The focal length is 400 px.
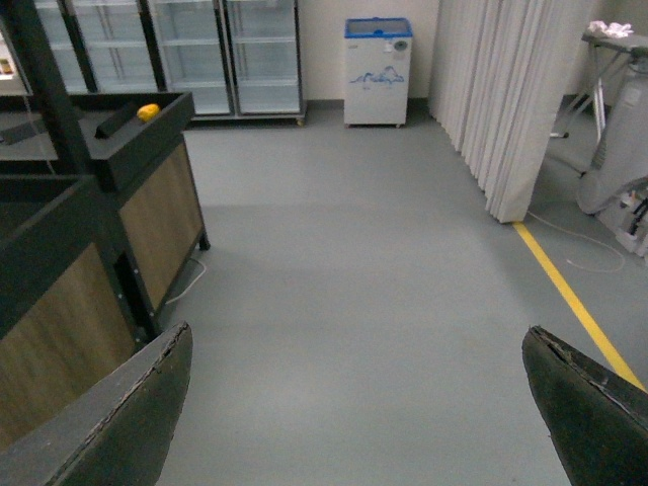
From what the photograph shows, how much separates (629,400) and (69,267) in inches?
38.52

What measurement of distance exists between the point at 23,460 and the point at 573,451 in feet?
0.33

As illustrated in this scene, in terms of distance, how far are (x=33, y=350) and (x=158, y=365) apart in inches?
34.00

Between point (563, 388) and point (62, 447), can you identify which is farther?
point (563, 388)

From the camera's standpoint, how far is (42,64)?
813 mm

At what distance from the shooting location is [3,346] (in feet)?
2.27

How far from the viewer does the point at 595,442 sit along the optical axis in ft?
0.25

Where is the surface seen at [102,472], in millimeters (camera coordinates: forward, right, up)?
(66, -37, -37)

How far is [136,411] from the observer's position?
0.07 metres

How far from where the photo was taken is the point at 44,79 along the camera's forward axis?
81.9cm

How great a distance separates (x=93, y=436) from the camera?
64 mm

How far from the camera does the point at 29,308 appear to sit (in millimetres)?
741

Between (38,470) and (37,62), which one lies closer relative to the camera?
(38,470)

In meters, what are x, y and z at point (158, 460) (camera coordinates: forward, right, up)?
(0.084, -0.035, -0.045)

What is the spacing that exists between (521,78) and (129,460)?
1957 mm

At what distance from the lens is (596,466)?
0.253 ft

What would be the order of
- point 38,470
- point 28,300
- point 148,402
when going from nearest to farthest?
point 38,470 → point 148,402 → point 28,300
